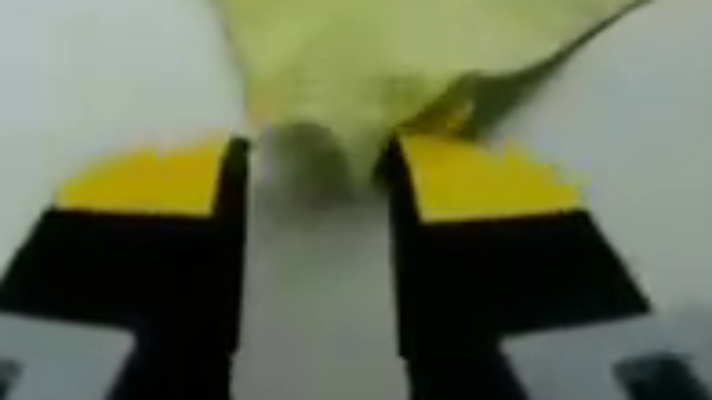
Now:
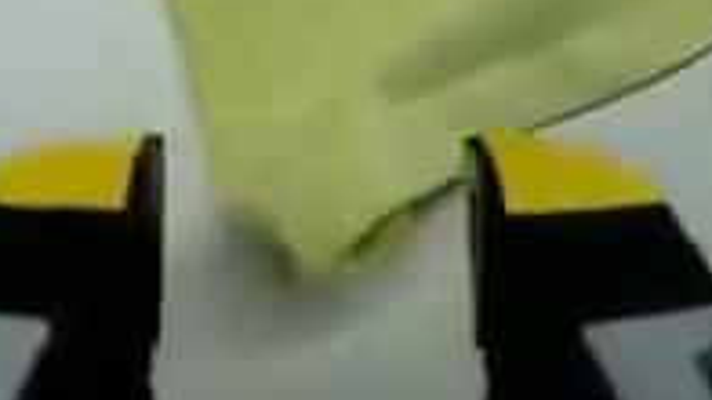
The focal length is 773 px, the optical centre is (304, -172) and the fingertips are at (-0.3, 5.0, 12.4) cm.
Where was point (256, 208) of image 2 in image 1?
[297, 125]
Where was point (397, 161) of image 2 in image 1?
[445, 57]
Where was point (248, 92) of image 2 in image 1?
[272, 9]
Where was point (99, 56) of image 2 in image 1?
out of view
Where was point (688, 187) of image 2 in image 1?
out of view
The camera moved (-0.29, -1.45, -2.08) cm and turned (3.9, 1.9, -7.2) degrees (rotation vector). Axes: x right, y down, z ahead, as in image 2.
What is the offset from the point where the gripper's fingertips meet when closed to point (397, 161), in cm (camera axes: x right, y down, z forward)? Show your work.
In image 1: (445, 57)
Lens distortion: too large to triangulate
Depth ≈ 18.2 cm
Right of the camera ≈ 2.4 cm
Down from the camera ≈ 8.4 cm
From the fingertips = (right, down, depth) - fingertips = (2.4, 8.4, 18.2) - (-0.3, 5.0, 12.4) = (2.7, 3.4, 5.8) cm
Between the fingers? no
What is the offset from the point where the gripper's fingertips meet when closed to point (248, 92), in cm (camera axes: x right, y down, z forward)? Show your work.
In image 1: (272, 9)
Lens distortion: too large to triangulate
Depth ≈ 18.5 cm
Right of the camera ≈ -1.4 cm
Down from the camera ≈ 6.6 cm
From the fingertips = (right, down, depth) - fingertips = (-1.4, 6.6, 18.5) - (-0.3, 5.0, 12.4) = (-1.1, 1.6, 6.1) cm
Between the fingers? no
